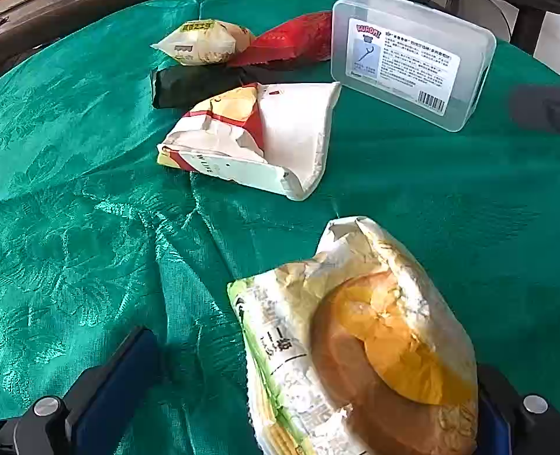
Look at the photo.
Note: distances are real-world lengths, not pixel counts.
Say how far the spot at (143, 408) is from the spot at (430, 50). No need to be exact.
198 mm.

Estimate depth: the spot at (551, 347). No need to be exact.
102 mm.

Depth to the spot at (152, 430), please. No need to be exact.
91 mm.

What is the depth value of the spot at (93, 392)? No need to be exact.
73 mm.

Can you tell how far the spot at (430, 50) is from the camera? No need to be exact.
155 mm.

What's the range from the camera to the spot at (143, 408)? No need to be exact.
95 mm.

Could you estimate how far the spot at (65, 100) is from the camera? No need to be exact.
216 mm.

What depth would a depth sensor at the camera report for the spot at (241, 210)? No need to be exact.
145 mm.

